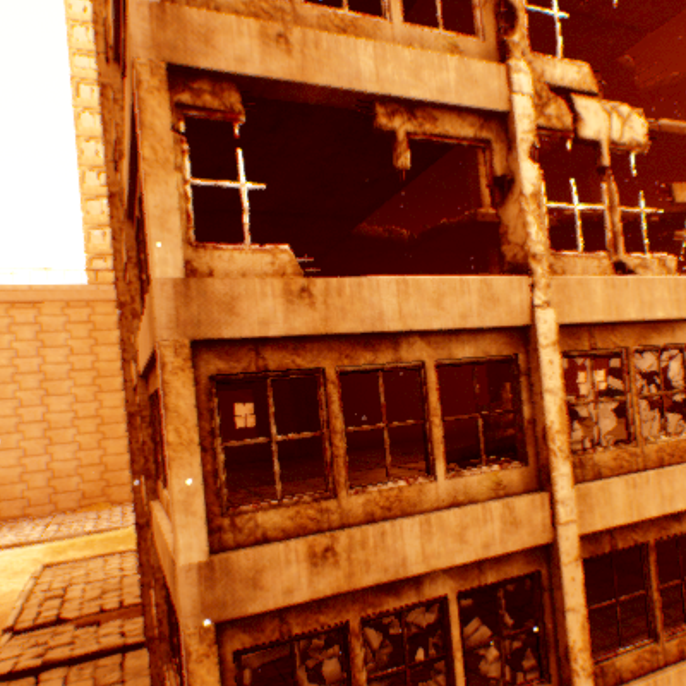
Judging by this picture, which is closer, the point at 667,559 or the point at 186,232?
the point at 186,232

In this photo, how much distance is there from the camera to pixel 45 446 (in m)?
44.4

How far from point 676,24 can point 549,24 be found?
30.7 ft

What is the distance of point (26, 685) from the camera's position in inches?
643

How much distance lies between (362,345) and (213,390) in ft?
6.18

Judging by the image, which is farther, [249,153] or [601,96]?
[601,96]

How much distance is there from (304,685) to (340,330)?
6126 millimetres

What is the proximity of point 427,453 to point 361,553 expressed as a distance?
5.06ft

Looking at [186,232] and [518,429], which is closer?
[186,232]

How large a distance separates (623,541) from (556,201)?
17255 mm

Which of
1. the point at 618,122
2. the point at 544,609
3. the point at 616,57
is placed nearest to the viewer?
the point at 544,609

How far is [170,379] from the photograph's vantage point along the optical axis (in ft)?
18.9

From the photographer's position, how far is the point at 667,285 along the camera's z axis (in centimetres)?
879

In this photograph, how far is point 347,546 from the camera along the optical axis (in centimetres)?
623

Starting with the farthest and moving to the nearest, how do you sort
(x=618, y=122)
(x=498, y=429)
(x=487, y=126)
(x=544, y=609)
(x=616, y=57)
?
(x=616, y=57), (x=498, y=429), (x=618, y=122), (x=487, y=126), (x=544, y=609)

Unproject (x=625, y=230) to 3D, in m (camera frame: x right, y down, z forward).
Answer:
(8.19, -3.19, 16.15)

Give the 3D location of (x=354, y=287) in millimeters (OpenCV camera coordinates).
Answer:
(138, -646, 6703)

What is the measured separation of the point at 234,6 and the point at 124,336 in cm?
1018

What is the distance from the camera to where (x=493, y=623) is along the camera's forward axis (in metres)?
10.2

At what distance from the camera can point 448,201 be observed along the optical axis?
2116 cm

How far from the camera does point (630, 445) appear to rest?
8331 mm

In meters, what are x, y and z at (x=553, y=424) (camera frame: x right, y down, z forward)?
(2.91, 1.15, 7.49)

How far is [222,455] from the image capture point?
6043mm
